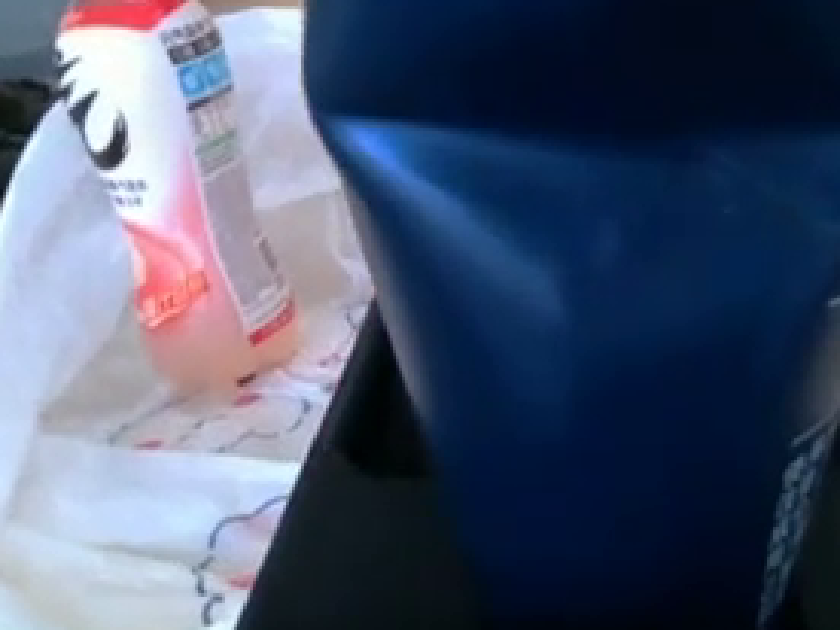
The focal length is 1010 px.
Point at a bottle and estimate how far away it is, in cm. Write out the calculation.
Location: (141, 50)
Opposite edges: (92, 163), (236, 124)
Apparent span = √((236 − 92)² + (163 − 124)²) = 149 px
Real span ≈ 6.1 cm
Distance from the camera = focal length × real span / apparent span = 1010 × 6.1 / 149 = 41.3 cm
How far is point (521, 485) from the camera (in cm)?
6.1
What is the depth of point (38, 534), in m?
0.356
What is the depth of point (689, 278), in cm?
5.3
